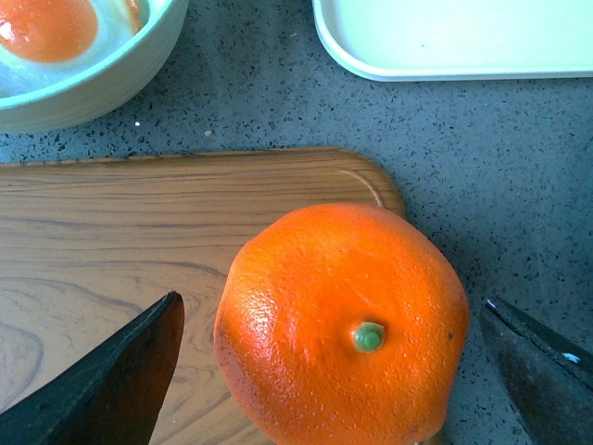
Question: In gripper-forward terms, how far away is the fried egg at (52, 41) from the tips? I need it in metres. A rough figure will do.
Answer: 0.08 metres

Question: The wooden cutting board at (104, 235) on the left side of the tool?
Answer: yes

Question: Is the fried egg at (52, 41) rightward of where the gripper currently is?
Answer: no

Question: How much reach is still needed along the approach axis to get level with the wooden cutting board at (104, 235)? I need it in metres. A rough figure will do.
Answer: 0.05 metres

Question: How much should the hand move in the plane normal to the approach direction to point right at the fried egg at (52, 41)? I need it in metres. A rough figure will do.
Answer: 0.10 metres to the left and 0.06 metres up

